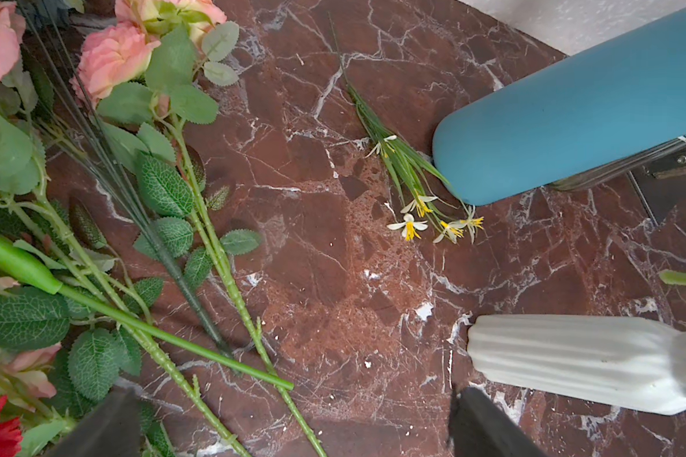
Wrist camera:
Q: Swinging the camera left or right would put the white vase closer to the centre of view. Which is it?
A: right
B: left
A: A
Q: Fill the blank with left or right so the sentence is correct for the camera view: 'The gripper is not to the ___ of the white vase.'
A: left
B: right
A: B
